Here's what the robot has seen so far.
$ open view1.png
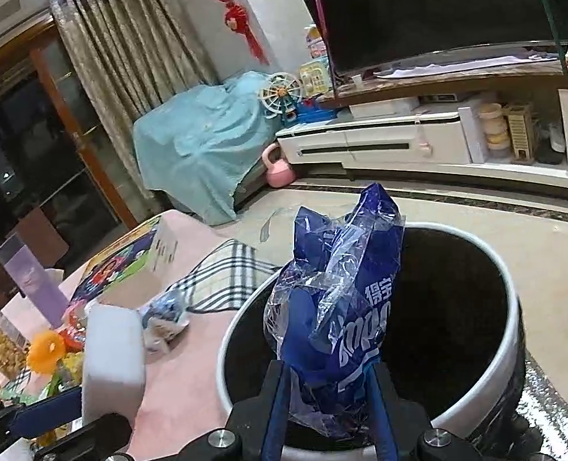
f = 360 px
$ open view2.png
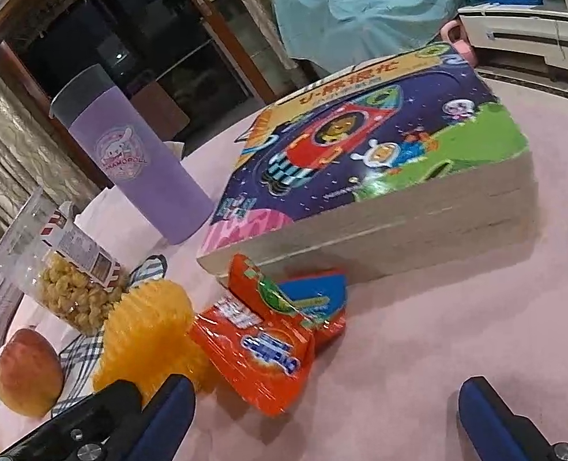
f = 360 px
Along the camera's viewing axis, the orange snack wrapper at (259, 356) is one hundred thirty-three millimetres out.
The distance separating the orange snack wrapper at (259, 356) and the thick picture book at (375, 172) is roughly ninety-eight millimetres.
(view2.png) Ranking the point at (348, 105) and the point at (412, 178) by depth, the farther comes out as the point at (348, 105).
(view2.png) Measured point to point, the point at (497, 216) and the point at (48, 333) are five hundred eighty-one millimetres apart.
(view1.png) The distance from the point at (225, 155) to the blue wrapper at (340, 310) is one thousand eight hundred ninety-two millimetres.
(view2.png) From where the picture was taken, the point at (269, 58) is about two thousand two hundred ninety-five millimetres away.
